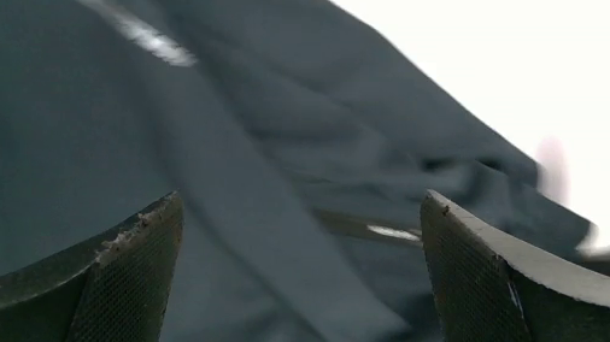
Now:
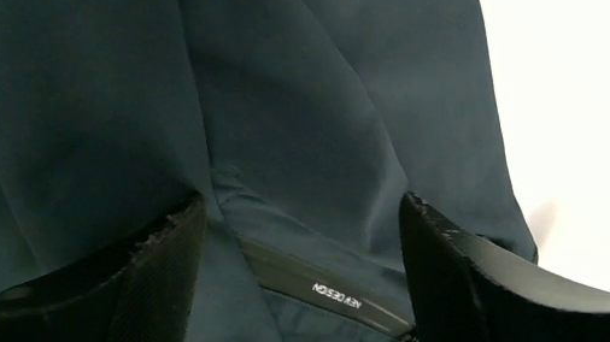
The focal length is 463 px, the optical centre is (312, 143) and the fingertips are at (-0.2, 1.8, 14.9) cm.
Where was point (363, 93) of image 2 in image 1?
[329, 102]
